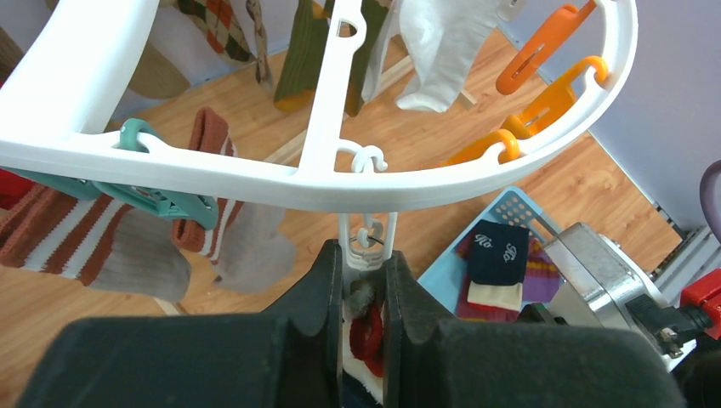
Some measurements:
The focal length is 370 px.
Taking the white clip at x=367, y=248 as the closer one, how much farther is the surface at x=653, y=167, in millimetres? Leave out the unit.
612

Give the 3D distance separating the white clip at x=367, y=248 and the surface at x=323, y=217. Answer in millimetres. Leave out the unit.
453

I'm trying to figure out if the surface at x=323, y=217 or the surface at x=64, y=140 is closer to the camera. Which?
surface at x=64, y=140

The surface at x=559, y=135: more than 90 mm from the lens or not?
Yep

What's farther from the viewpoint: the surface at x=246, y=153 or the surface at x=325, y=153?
surface at x=246, y=153

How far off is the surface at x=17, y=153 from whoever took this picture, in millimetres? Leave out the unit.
95

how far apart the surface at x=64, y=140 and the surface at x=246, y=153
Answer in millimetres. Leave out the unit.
507

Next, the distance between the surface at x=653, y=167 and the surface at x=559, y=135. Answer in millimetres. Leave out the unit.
810

